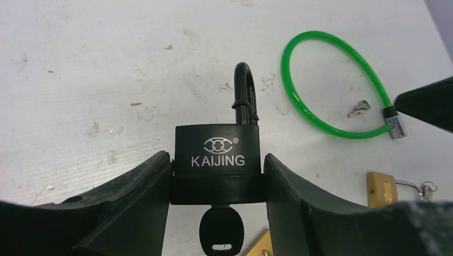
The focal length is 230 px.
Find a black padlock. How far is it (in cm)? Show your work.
Location: (217, 180)
Edges: (173, 165), (260, 156)
Span in the image = sqrt((260 - 173)**2 + (165 - 156)**2) = 87 px
Physical span ~ 5.1 cm
Distance from the camera = focal length * physical span / span in the image = 230 * 5.1 / 87 = 13.5 cm
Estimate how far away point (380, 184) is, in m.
0.359
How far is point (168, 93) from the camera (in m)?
0.298
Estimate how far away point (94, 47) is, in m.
0.281
